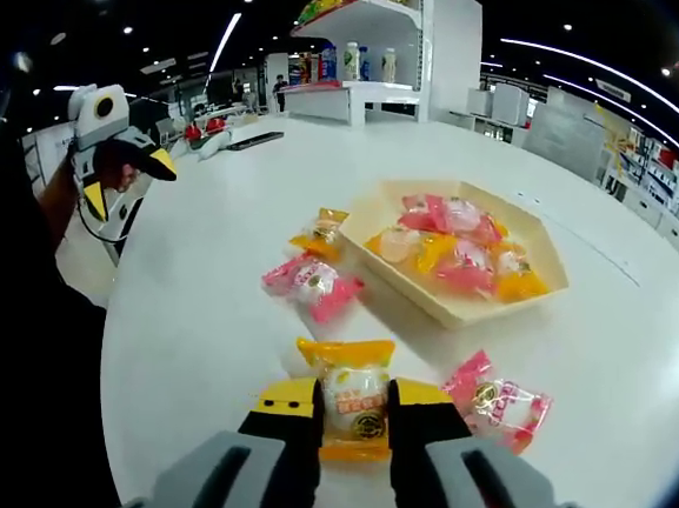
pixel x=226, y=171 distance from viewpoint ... 0.459 m
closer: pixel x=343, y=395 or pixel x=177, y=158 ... Pixel x=343, y=395
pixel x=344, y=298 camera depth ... 0.164 m
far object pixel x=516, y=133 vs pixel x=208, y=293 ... Pixel x=516, y=133
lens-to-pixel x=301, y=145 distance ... 0.572 m
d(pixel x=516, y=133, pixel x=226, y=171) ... 2.313 m
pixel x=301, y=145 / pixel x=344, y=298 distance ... 0.517 m
